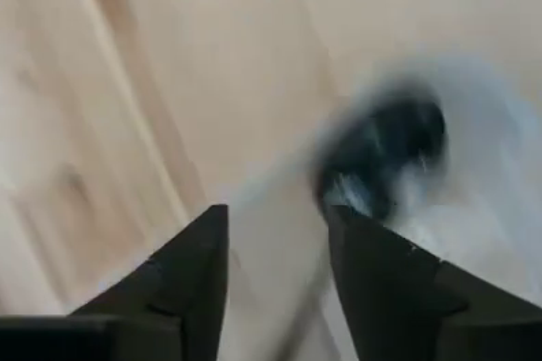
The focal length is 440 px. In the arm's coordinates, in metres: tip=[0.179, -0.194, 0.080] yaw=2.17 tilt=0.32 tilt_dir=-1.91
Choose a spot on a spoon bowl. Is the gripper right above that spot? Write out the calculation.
Spoon bowl: pixel (385, 145)
Where the gripper would land: (306, 171)
Offset right in the image ≈ 0.034 m
Offset up in the image ≈ 0.013 m
Image right, in the arm's axes = (cos(yaw), sin(yaw)) = (cos(2.17), sin(2.17)) = (-0.564, 0.826)
Image up, in the arm's axes = (-sin(yaw), cos(yaw)) = (-0.826, -0.564)
Move = offset right × image right + offset up × image up = 0.034 × (-0.564, 0.826) + 0.013 × (-0.826, -0.564) = (-0.030, 0.021) m
New position = tip + move = (0.179, -0.194) + (-0.030, 0.021) = (0.149, -0.173) m
Distance to move = √((-0.030)² + 0.021²) = 0.037 m
Lined up (within 0.02 m)? 0.037 ≥ 0.02, so no
